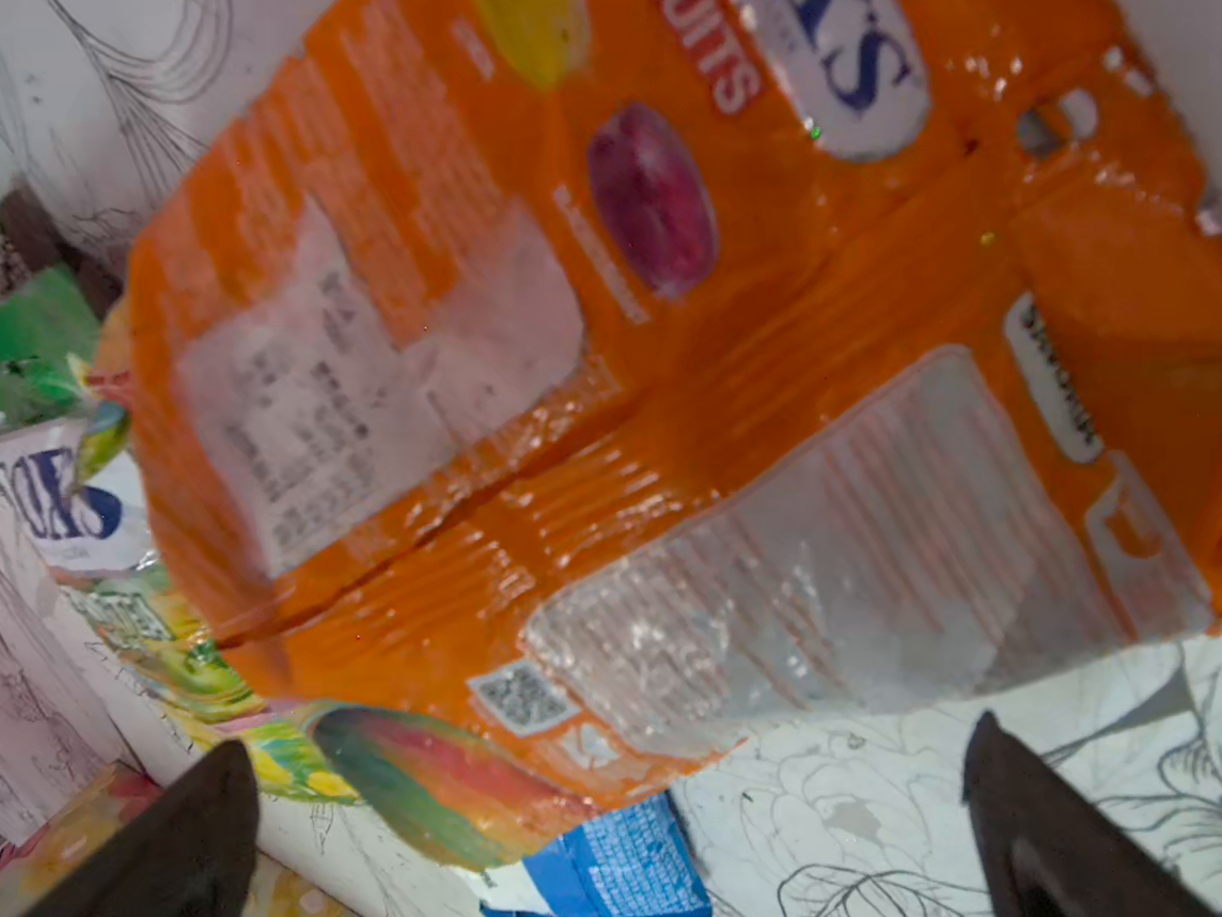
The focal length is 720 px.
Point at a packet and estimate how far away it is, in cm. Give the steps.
Location: (718, 360)
Endpoints: (132, 413), (1167, 100)
Size in the image = √((1167 - 132)² + (413 - 100)²) = 1081 px
Real size ≈ 12.2 cm
Depth = focal length × real size / size in the image = 720 × 12.2 / 1081 = 8.1 cm
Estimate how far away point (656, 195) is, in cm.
7.4
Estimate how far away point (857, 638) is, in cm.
8.7
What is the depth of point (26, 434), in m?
0.167
